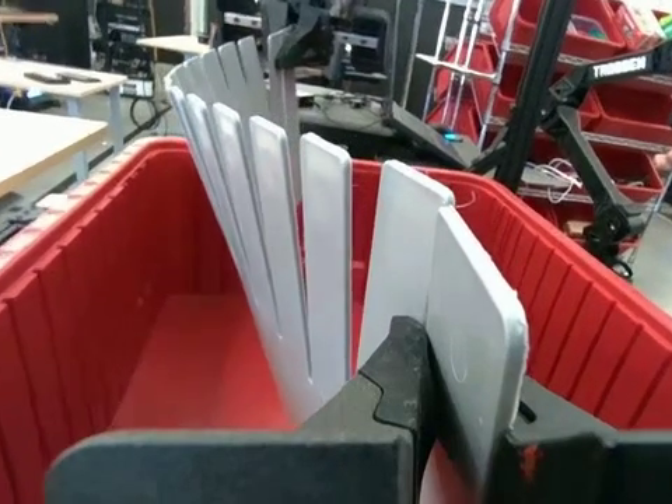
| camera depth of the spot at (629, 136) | 220.7 centimeters |
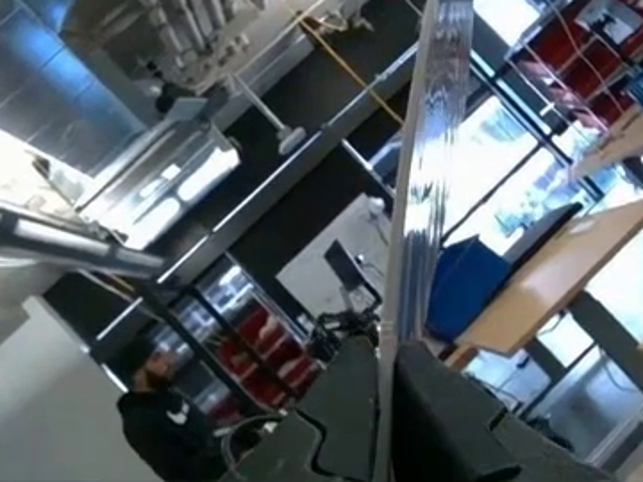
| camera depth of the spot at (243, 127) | 493.3 centimeters |
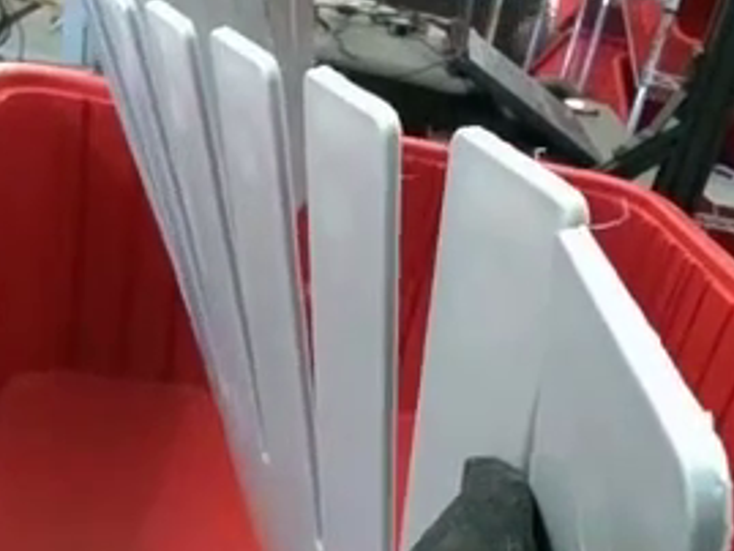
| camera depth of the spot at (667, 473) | 6.2 centimeters |
